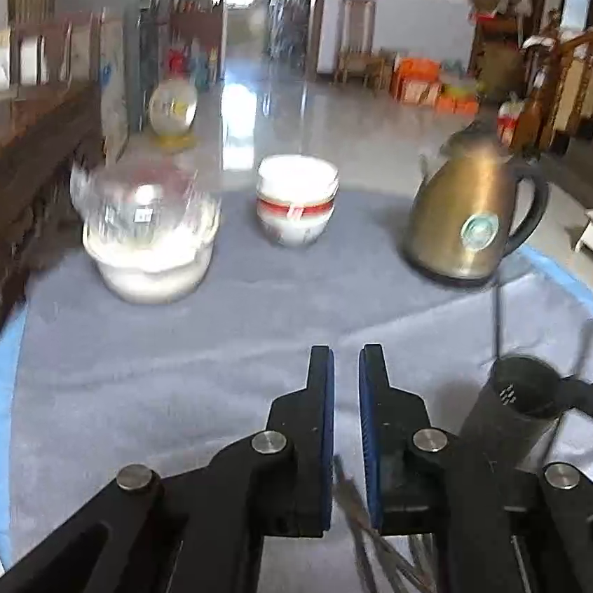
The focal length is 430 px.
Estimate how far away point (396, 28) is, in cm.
429.2
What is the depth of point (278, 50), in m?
4.374
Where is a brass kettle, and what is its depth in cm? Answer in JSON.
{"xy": [462, 213], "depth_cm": 56.6}
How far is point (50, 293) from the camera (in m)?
0.495
